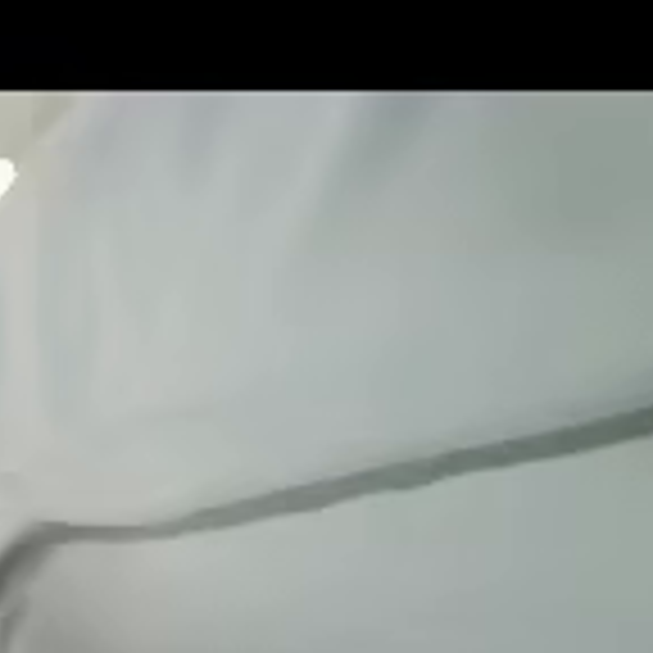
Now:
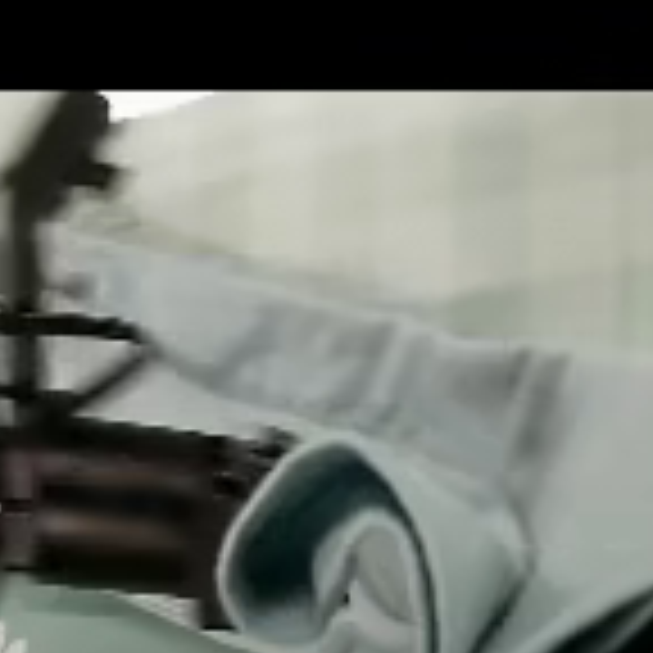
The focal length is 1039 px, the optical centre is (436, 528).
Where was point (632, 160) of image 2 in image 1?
out of view
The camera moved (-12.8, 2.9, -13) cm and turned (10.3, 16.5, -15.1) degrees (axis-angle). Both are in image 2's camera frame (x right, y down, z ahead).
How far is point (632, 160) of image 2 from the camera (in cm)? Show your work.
Same point in image 1: out of view, so can't triangulate
Depth by eye ≈ 42.3 cm
